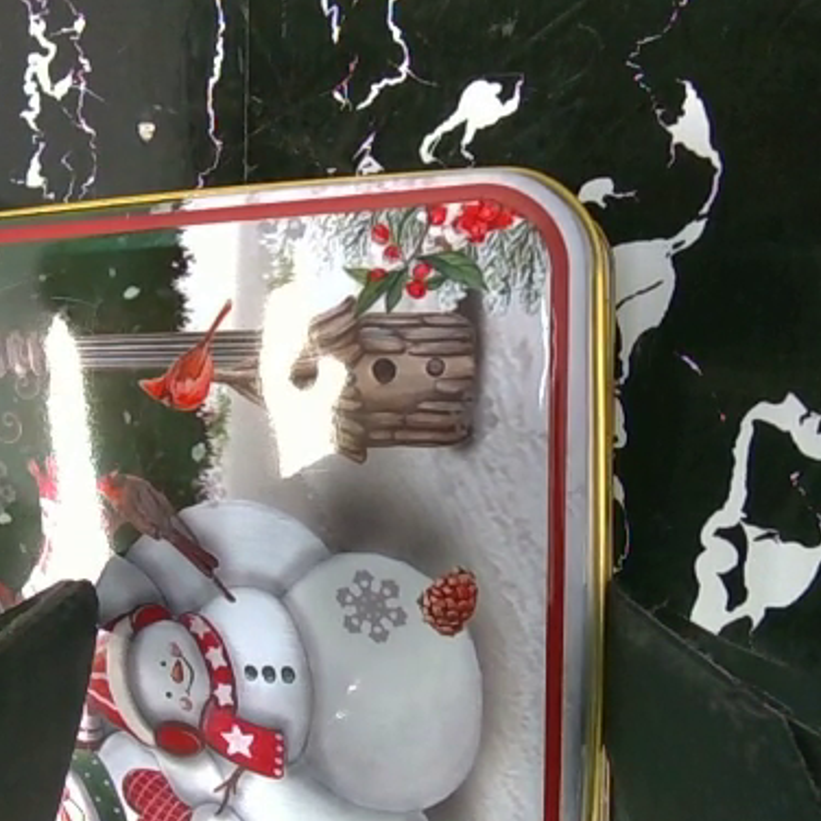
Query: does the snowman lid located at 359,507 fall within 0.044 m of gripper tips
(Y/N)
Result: Y
